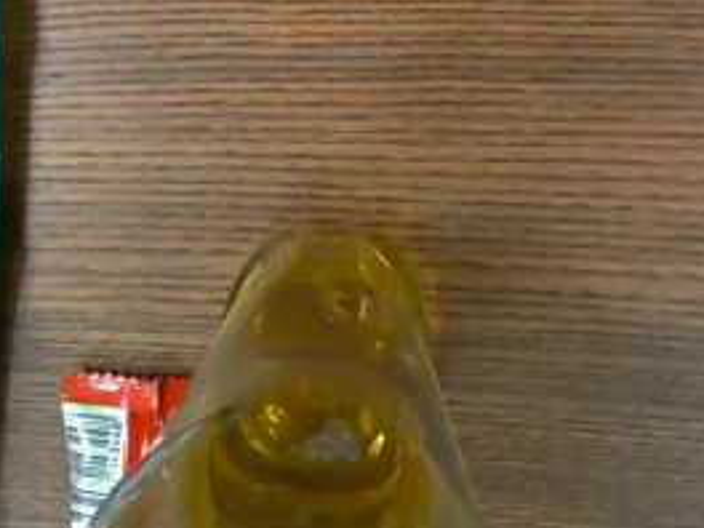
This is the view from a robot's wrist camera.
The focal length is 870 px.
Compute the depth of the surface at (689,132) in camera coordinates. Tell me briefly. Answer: Approximately 18.8cm.
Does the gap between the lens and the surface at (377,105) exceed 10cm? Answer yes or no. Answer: Yes
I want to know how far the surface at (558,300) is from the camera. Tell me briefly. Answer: Looks like 19.5cm.
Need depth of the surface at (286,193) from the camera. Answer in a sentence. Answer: The camera is 19.2cm from the surface at (286,193).
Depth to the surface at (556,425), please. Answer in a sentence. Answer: The depth is 20.1cm.
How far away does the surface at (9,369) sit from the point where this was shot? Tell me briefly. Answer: Close to 20.2cm.
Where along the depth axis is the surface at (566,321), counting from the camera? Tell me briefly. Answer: 19.6cm.
